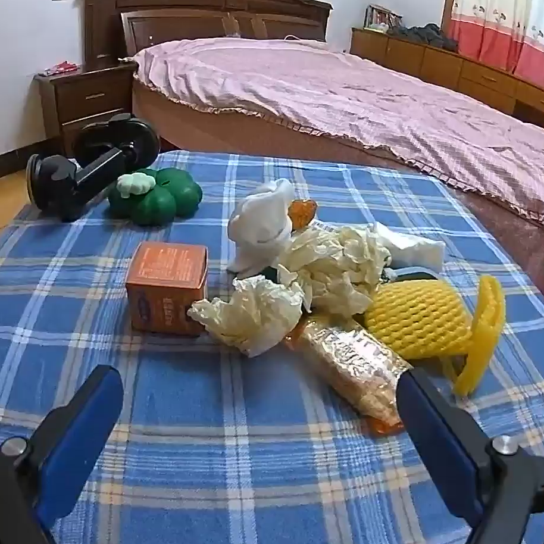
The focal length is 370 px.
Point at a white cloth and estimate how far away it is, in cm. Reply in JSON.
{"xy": [266, 227], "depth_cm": 24.9}
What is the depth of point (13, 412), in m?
0.174
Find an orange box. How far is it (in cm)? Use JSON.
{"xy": [168, 287], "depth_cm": 21.5}
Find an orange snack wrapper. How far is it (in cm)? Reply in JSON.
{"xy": [361, 364], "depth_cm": 21.0}
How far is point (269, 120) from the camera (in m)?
1.089
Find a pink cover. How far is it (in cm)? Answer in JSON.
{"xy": [355, 114], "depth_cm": 100.4}
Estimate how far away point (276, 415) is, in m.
0.200
